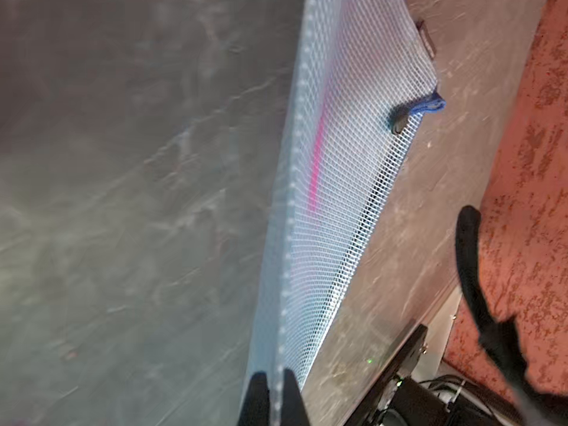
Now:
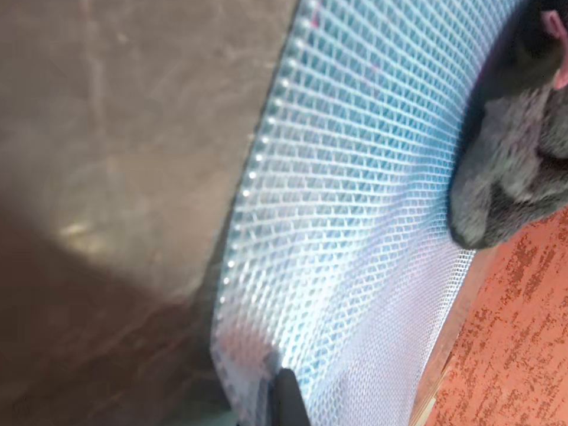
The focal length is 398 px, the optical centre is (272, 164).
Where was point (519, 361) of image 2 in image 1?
[539, 236]
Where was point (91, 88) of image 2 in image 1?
[45, 96]
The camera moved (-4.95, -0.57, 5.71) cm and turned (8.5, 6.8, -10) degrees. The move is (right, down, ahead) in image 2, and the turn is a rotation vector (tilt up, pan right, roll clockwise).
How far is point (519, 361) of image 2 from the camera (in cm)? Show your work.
Same point in image 1: (539, 236)
Lens distortion: small, but non-square pixels can throw off triangulation
Estimated depth ≈ 56.5 cm
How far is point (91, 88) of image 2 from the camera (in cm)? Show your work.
Same point in image 1: (45, 96)
Lens distortion: small
Without the rotation = (45, 96) rotated by (-8.5, -6.8, 10) degrees = (-5, 108)
Shift in x = -5 − 91 = -96 px
Pixels from centre = -5 − 272 = -277 px
Depth = (focal length × move right − pixels from centre × move ahead) ÷ shift = (398 × (-4.95) − (-277) × 5.71) ÷ (-96) = (-1970.1 − (-1581.67)) ÷ (-96) = -388.43 ÷ (-96) = 4.0 cm
